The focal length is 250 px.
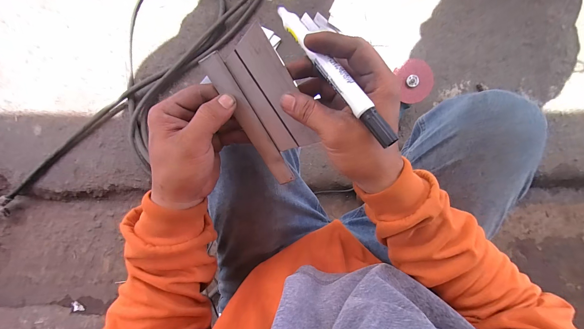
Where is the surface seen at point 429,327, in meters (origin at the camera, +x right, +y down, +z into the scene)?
(0.103, 0.122, 0.189)

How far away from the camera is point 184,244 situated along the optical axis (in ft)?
0.786

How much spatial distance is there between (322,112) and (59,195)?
86.8 cm

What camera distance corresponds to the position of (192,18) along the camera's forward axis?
0.678 m

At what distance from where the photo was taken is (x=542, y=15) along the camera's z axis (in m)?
0.661

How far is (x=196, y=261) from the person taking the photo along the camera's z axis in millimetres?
266

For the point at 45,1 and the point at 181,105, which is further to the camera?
the point at 45,1

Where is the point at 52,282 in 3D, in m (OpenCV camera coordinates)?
(-0.713, 0.351, 0.753)

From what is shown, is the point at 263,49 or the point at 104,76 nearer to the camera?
the point at 263,49

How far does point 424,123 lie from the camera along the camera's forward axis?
376 millimetres

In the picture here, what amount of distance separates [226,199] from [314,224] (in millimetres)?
152

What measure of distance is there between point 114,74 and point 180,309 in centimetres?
65.6

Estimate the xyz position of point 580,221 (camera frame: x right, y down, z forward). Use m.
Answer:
(0.857, 0.171, 0.751)

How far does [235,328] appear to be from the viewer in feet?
0.781

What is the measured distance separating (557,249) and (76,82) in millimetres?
1434

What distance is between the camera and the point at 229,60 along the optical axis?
0.681 ft

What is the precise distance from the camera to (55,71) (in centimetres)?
65.8

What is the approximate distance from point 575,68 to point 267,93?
941 millimetres

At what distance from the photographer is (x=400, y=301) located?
0.221 metres

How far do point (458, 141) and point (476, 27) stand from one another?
54.9 cm

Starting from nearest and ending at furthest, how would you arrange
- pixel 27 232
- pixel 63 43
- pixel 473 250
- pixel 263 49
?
pixel 263 49 → pixel 473 250 → pixel 63 43 → pixel 27 232

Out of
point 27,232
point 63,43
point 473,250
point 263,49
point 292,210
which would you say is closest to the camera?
point 263,49

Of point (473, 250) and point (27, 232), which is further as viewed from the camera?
point (27, 232)
